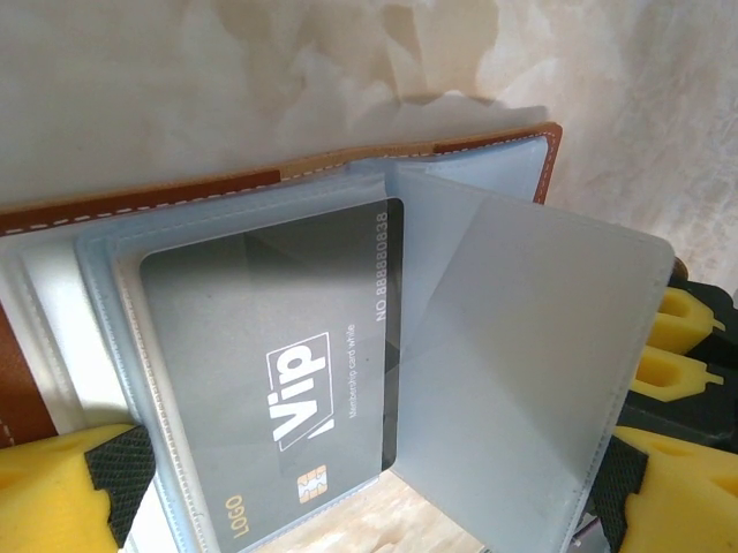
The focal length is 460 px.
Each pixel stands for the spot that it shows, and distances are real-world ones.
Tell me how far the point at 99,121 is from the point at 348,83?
0.049 meters

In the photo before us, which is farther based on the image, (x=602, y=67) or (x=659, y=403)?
(x=602, y=67)

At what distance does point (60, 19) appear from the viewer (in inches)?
2.49

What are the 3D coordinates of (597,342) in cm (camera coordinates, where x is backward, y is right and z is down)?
(-7.8, 4.1, 1.1)

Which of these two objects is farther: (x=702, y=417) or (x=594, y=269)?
(x=702, y=417)

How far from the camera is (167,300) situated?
8.1 cm

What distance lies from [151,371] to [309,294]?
3.4cm

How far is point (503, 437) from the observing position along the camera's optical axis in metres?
0.099

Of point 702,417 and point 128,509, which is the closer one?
point 128,509

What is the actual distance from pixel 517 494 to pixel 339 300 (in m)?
0.059

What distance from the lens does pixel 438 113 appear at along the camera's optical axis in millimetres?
117

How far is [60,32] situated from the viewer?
0.209 ft

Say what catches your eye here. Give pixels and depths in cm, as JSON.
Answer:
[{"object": "grey VIP credit card", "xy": [265, 346], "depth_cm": 9.5}]

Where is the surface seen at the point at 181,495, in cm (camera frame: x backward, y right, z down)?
(-9.8, -3.9, 4.7)

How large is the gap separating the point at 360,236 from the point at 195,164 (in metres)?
0.036

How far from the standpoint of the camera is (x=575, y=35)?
0.140 meters

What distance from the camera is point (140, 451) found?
8.9 cm

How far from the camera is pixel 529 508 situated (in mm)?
98
